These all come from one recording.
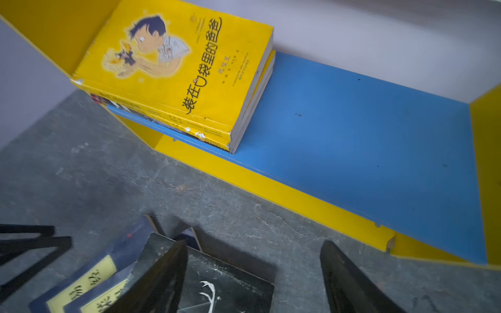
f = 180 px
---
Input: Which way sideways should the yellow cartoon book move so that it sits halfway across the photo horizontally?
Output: right
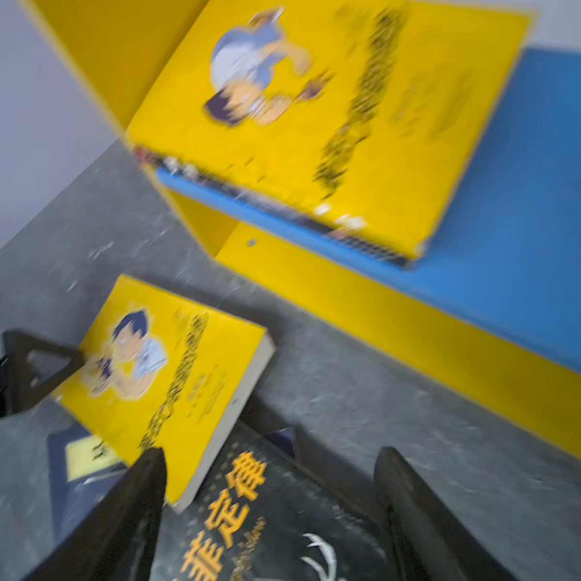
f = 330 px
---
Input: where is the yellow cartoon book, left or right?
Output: left
